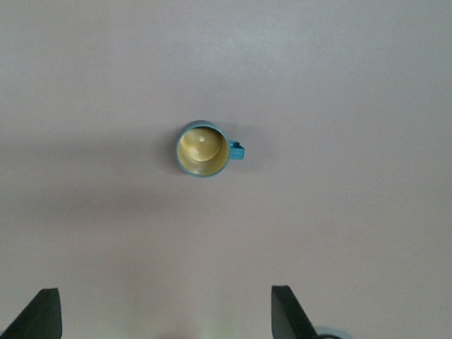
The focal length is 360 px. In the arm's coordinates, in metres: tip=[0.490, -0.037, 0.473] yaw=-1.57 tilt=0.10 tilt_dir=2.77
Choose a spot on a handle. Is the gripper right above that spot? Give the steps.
Handle: at (236, 150)
Spot straight below the gripper: (190, 142)
Offset right in the picture ≈ 0.074 m
Offset up in the picture ≈ -0.006 m
Picture right, in the arm's axes = (cos(yaw), sin(yaw)) = (cos(-1.57), sin(-1.57)) = (0.001, -1.000)
Picture up, in the arm's axes = (-sin(yaw), cos(yaw)) = (1.000, 0.001)
Move = offset right × picture right + offset up × picture up = 0.074 × (0.001, -1.000) + (-0.006) × (1.000, 0.001) = (-0.006, -0.074) m
Target = tip + move = (0.490, -0.037) + (-0.006, -0.074) = (0.484, -0.111) m
Distance to move = √((-0.006)² + (-0.074)²) = 0.074 m
Lined up (within 0.02 m)? 0.074 ≥ 0.02, so no
